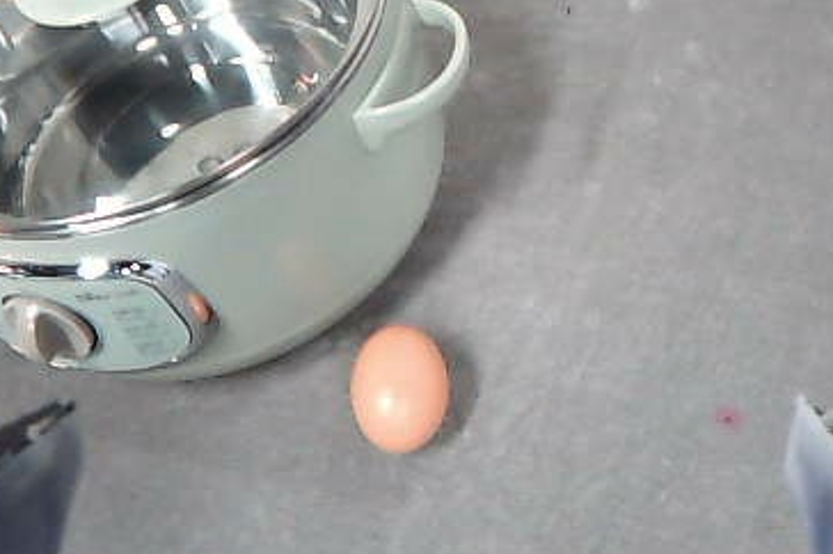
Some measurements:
Tell me how much farther the gripper must advance to line up with the egg. [centimetres] Answer: About 26.9 cm.
Side offset from my fingertips to the egg, in centimetres? Answer: Best guess: 2.5 cm to the left.
